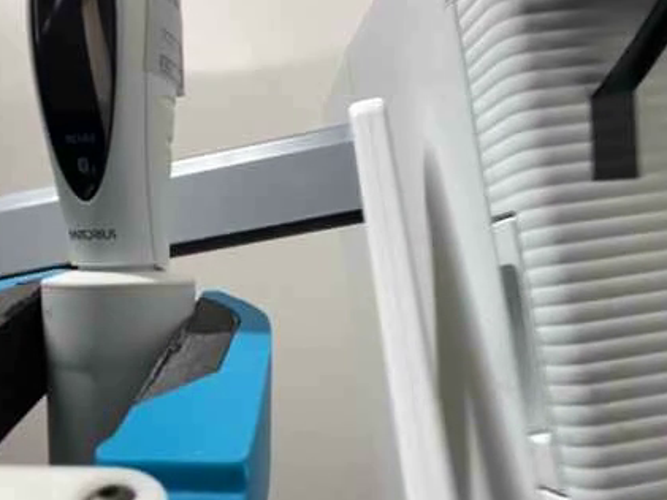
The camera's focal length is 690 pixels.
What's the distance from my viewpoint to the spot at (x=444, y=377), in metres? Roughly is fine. about 0.38 metres
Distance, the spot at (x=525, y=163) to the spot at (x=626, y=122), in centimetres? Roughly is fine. about 4 centimetres
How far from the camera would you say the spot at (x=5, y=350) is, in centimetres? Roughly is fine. about 11 centimetres
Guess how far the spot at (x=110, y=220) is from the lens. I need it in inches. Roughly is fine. about 5 inches
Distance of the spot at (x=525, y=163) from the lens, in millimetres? about 266 millimetres
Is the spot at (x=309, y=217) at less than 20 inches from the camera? yes
